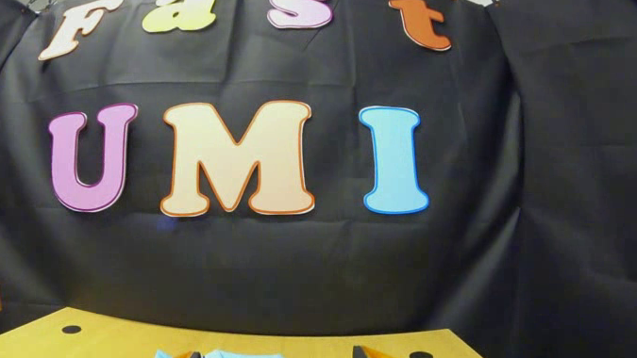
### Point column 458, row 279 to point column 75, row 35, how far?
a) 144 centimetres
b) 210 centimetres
a

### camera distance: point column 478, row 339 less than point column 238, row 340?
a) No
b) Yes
a

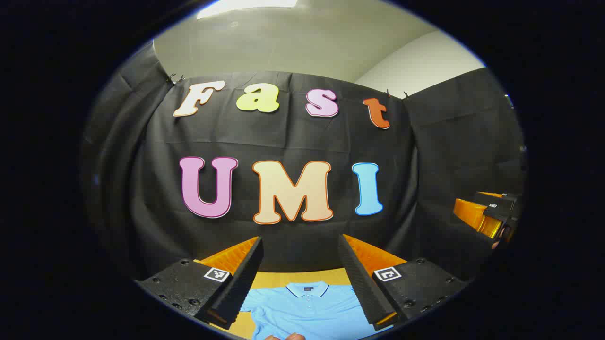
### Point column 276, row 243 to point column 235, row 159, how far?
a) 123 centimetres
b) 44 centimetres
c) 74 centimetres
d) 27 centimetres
b

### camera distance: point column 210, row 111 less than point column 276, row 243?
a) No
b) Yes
a

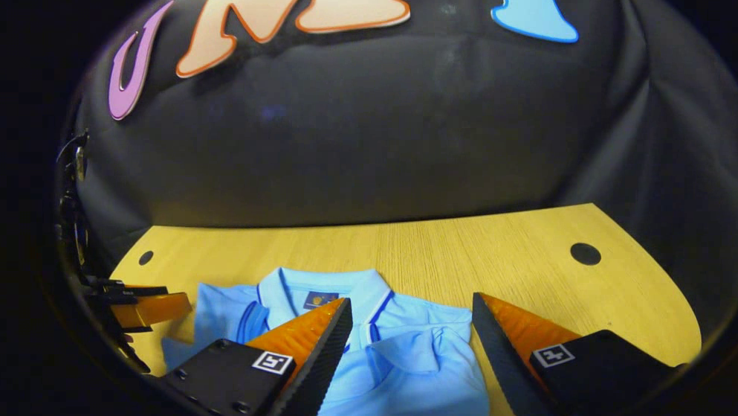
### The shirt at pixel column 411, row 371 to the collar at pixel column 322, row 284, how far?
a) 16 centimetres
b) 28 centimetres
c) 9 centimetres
a

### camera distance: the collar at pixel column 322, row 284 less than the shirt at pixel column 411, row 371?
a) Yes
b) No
b

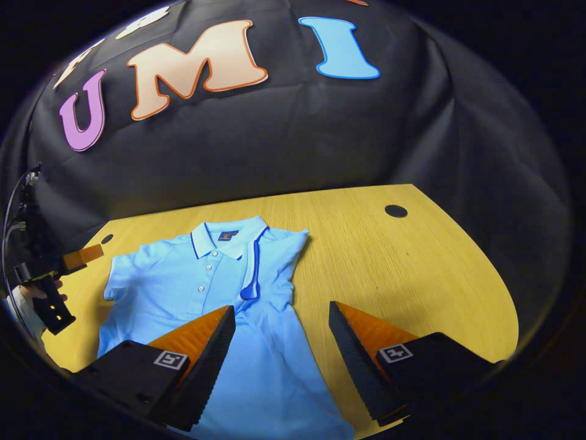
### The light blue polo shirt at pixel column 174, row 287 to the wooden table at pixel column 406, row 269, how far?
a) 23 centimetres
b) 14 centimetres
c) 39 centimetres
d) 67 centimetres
c

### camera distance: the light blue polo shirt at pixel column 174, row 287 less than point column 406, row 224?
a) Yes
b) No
a

